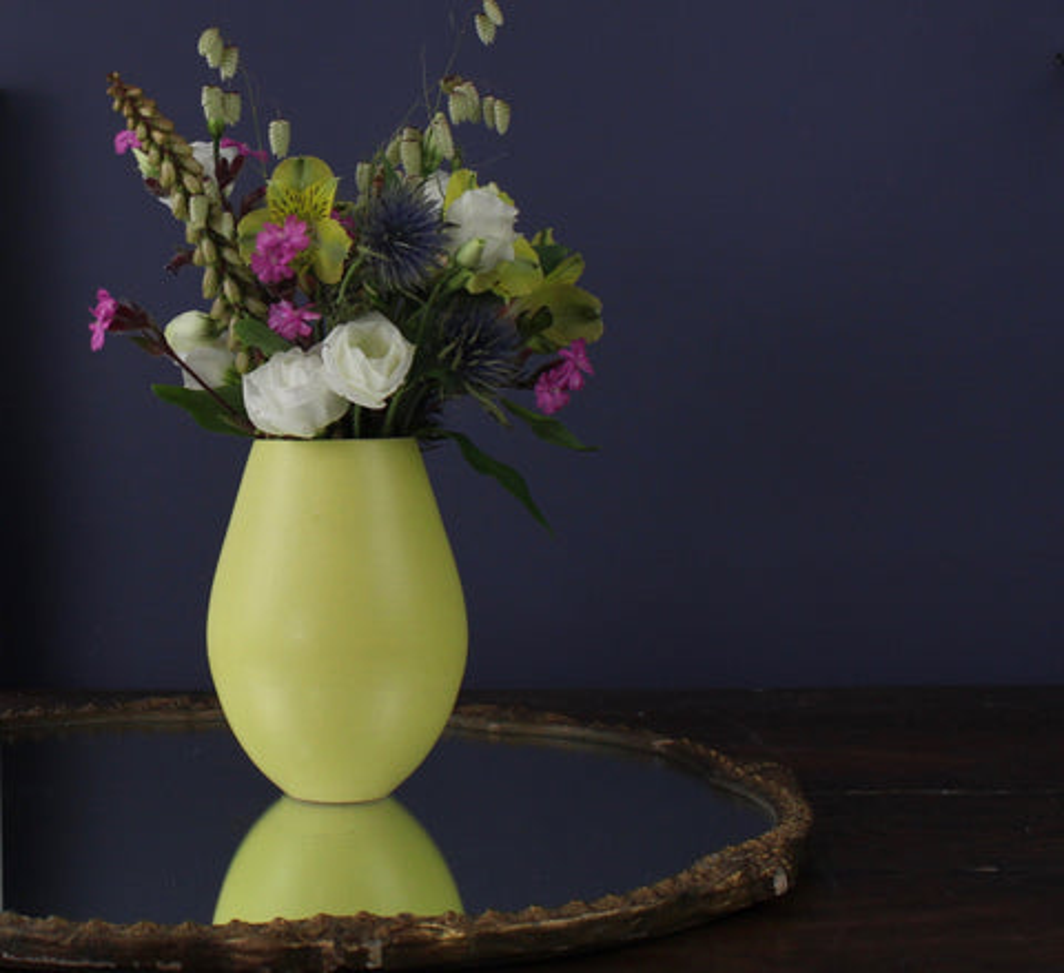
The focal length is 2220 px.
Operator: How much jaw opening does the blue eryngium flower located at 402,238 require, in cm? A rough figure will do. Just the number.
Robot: 5
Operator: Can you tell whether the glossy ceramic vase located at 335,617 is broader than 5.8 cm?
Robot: Yes
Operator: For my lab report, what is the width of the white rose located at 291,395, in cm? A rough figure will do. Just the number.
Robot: 5
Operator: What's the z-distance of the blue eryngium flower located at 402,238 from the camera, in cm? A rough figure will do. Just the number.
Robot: 114
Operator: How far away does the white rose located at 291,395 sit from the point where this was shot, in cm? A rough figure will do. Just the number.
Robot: 113
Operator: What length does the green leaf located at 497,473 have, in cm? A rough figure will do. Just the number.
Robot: 8
